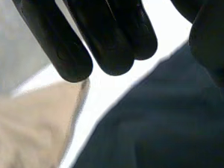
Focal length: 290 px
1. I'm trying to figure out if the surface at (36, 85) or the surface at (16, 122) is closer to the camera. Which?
the surface at (16, 122)
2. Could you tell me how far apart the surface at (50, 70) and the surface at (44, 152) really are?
304 mm
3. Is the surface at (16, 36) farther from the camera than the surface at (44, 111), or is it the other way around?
the surface at (16, 36)
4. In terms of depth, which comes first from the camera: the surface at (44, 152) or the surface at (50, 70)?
the surface at (44, 152)
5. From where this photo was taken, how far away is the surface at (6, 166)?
404 mm
